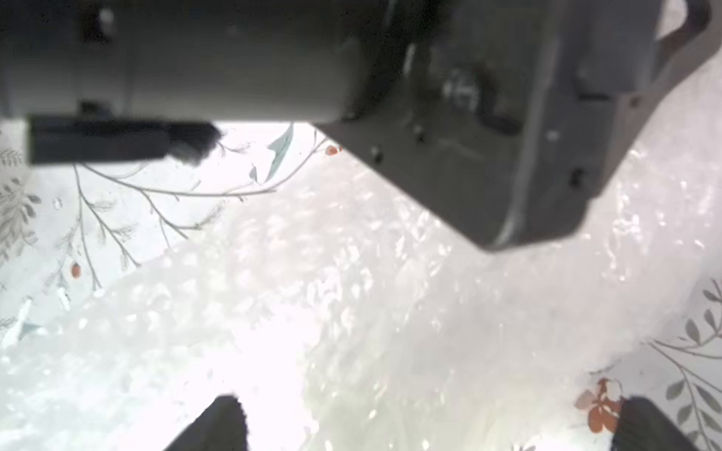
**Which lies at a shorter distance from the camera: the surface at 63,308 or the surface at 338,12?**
The surface at 338,12 is closer to the camera.

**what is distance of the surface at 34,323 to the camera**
It's 11.5 in away.

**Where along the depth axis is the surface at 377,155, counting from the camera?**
Its depth is about 3.1 in.

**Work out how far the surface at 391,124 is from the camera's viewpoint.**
I'd say 2.9 in.

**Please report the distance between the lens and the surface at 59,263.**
It's roughly 11.6 in from the lens.

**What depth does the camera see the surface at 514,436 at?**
It's roughly 7.0 in from the lens.

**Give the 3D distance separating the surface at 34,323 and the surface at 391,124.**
Best guess: 11.1 in.

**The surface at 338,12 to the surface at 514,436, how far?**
Around 6.3 in.

